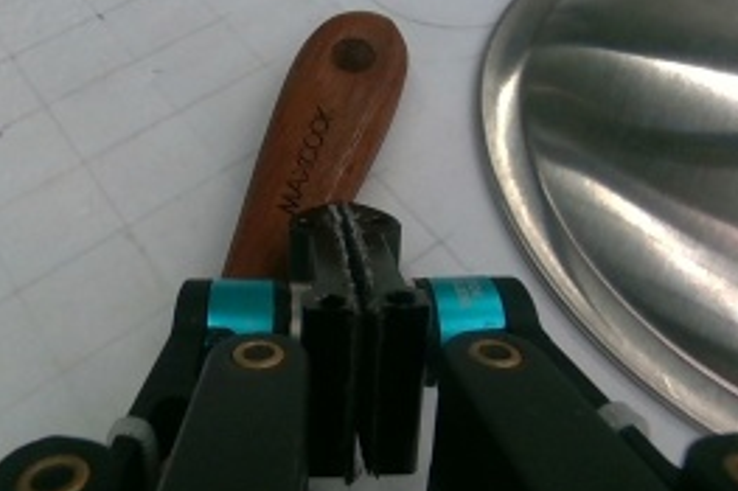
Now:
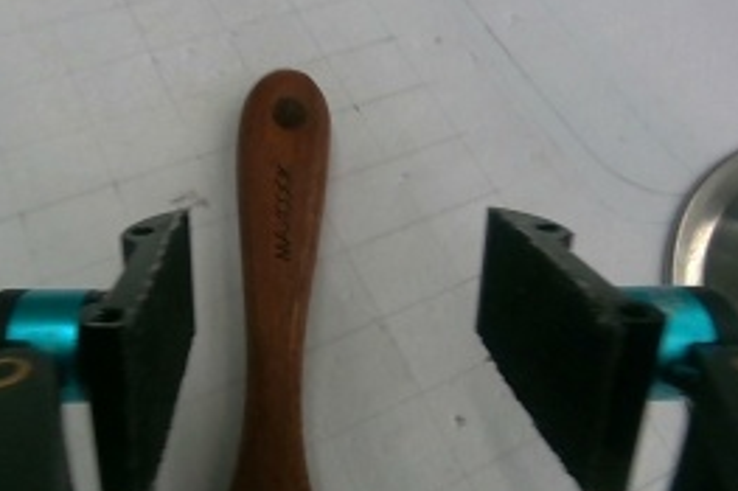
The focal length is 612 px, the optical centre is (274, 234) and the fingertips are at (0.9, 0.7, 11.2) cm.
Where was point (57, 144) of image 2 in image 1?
out of view
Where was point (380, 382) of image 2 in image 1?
[125, 298]
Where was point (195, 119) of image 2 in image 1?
out of view
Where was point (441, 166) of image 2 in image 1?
[201, 54]
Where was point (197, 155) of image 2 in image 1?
out of view
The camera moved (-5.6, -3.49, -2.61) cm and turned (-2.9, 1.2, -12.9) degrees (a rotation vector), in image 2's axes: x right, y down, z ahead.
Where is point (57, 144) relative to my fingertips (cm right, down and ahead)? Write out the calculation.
In image 1: out of view, so can't triangulate
Depth by eye ≈ 15.9 cm
Right of the camera = (x - centre x) · depth / focal length = (57 - 274) · 15.9 / 612 = -5.6 cm
Down from the camera = (y - centre y) · depth / focal length = (144 - 234) · 15.9 / 612 = -2.3 cm
From the fingertips = (right, down, depth) - fingertips = (-5.6, -2.3, 15.9) - (0.9, 0.7, 11.2) = (-6.5, -3.0, 4.7) cm
Between the fingers? no
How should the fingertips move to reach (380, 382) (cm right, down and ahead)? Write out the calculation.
In image 1: (125, 298)
Lens distortion: small
Corrected for the turn = (125, 298) rotated by (2.9, -1.2, 12.9) degrees = (105, 231)
Shift in x = 105 - 380 = -275 px
Pixels from centre = 105 - 274 = -169 px
Depth = (focal length · move right - pixels from centre · move ahead) / shift = (612 · (-5.6) - (-169) · (-2.61)) / (-275) = (-3427.2 - 441.09) / (-275) = -3868.29 / (-275) = 14.1 cm
Right of the camera = (x - centre x) · depth / focal length = (380 - 274) · 14.1 / 612 = 2.4 cm
Down from the camera = (y - centre y) · depth / focal length = (382 - 234) · 14.1 / 612 = 3.4 cm
From the fingertips = (right, down, depth) - fingertips = (2.4, 3.4, 14.1) - (0.9, 0.7, 11.2) = (1.5, 2.7, 2.9) cm
Between the fingers? no
